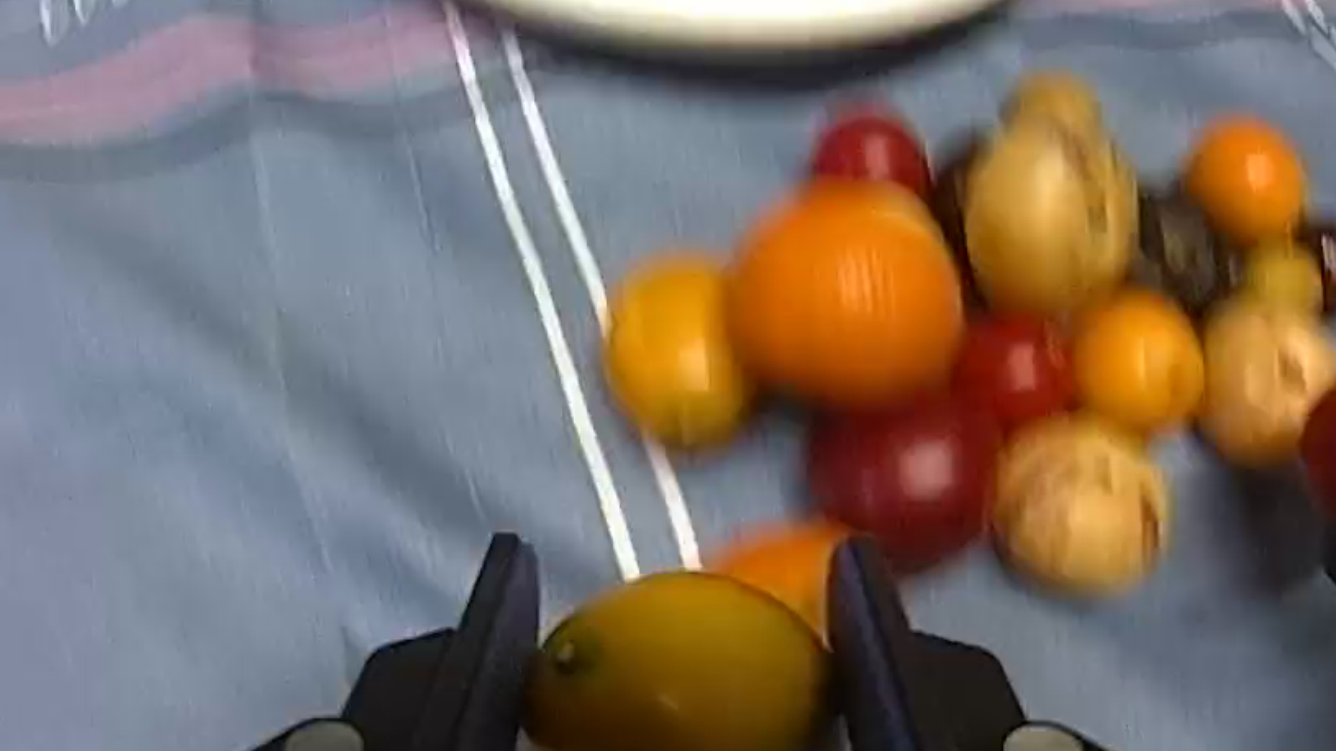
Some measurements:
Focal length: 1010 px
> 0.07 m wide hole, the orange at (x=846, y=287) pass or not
yes
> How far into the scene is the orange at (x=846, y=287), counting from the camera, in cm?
Looks like 17.5 cm.
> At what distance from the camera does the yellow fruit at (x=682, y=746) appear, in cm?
About 9.6 cm.
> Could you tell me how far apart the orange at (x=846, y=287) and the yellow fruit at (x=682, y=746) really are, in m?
That's roughly 0.097 m.
